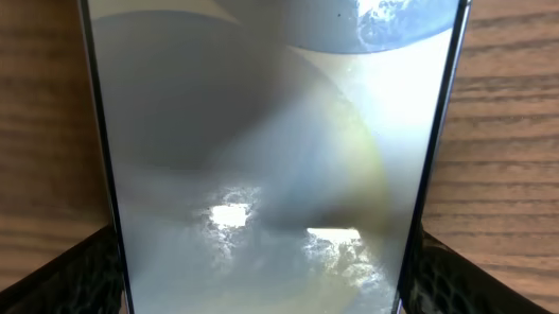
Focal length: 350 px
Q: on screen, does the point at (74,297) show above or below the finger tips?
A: Below
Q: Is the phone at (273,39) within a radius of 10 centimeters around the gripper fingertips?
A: Yes
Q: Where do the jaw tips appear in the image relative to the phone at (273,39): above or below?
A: Below
